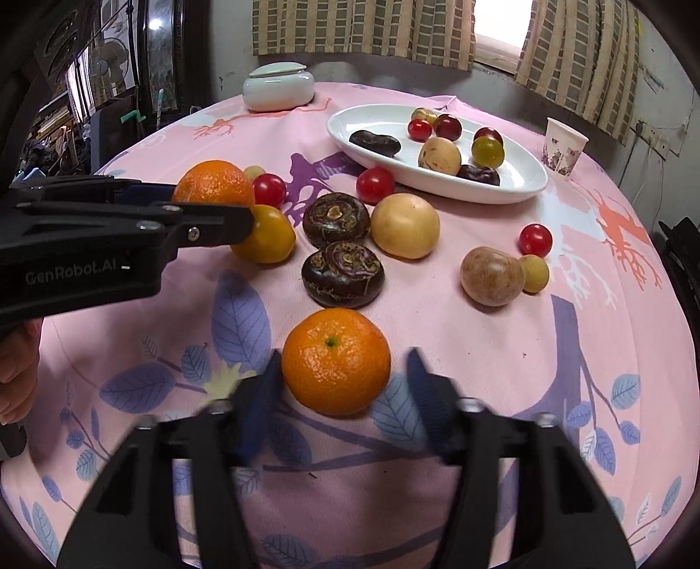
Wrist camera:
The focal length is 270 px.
**Would `dist(the white jar at 283,86) > dist(the red cherry tomato at 536,237)` evaluate to true, with dist measured from the camera?**
yes

**Suppose a hand passes sideways just in front of the lens, blocking the pale yellow fruit at 404,224 later than the red cherry tomato at 536,237. From which side, left or right, did it enter?**
right

**Which of the red cherry tomato at 536,237 or the paper cup at 558,159 could the wrist camera touch with a shorter straight move?**
the red cherry tomato

**Tapping the white jar at 283,86 on its right side as the camera sees it: will that move the white jar at 283,86 away from the paper cup at 558,159?**
yes

**If the camera photo were rotated 360 degrees, which side of the paper cup at 558,159 would the pale yellow fruit at 404,224 appear on: right or left?**
left

